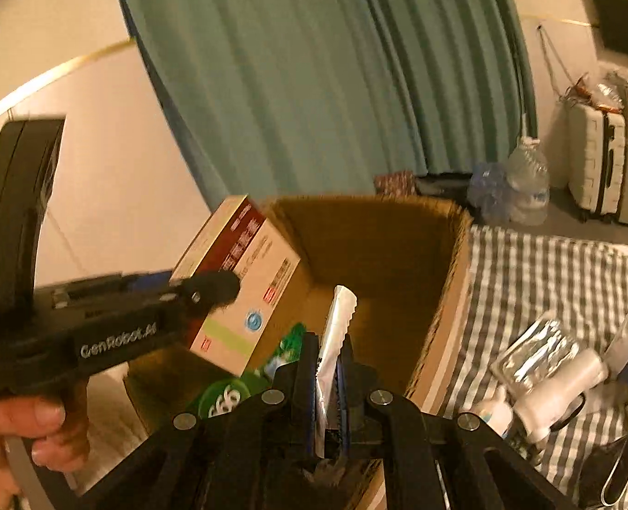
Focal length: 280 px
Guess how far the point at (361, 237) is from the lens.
27.7 cm.
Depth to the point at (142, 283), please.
14.0 cm.
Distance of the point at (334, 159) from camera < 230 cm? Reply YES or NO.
YES.
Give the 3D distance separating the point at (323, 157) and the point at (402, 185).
65.1 cm.
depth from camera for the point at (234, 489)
4.3 cm.
